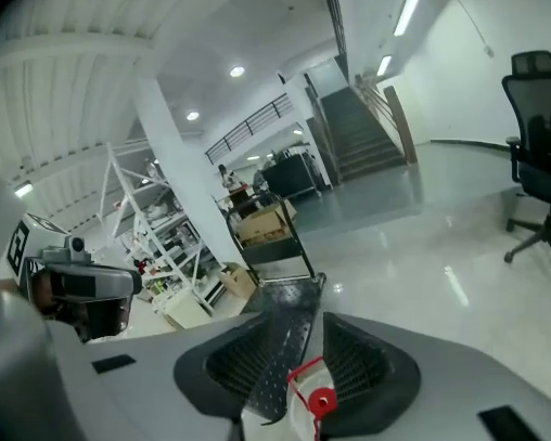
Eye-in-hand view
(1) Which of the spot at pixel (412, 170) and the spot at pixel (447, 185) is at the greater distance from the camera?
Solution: The spot at pixel (412, 170).
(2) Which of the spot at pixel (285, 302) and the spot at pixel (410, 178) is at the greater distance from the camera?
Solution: The spot at pixel (410, 178).
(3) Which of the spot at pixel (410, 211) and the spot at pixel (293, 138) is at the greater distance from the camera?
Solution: The spot at pixel (293, 138).
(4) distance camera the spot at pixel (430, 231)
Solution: Around 35.1 inches.
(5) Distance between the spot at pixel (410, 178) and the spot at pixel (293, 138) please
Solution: Around 273.2 inches.
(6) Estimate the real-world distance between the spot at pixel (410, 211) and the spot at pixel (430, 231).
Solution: Around 8.3 inches.
